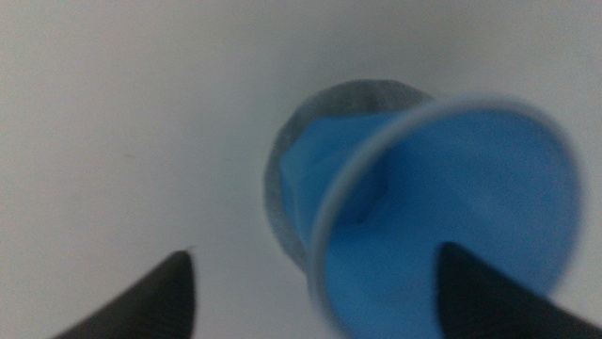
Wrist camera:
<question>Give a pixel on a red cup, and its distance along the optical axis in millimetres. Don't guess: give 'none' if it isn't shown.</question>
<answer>none</answer>
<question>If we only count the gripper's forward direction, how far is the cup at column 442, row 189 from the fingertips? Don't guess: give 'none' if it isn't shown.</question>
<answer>Approx. 73 millimeters</answer>
